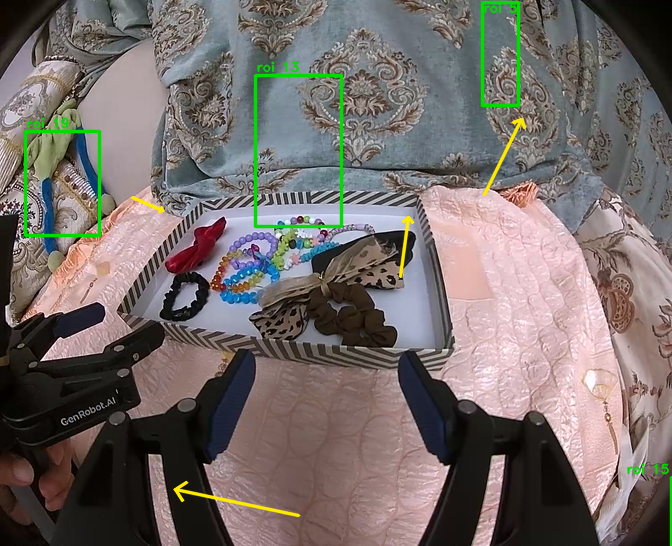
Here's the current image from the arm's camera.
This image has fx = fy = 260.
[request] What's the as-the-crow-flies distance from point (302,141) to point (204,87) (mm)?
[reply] 248mm.
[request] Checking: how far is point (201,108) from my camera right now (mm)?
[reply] 392mm.
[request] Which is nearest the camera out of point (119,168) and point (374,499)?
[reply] Point (374,499).
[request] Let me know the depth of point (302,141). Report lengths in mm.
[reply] 391mm.
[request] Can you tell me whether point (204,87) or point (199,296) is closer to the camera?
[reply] Point (199,296).
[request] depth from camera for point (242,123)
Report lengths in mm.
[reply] 393mm.
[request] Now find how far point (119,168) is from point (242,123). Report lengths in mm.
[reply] 525mm.
